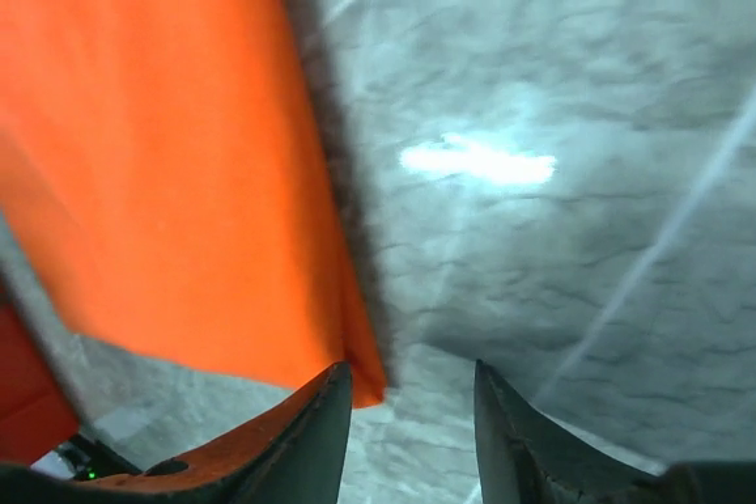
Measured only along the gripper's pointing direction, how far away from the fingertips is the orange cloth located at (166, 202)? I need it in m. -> about 0.058m
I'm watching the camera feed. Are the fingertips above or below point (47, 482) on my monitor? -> above
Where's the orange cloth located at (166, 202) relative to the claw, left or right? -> left
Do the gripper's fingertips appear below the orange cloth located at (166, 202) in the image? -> yes
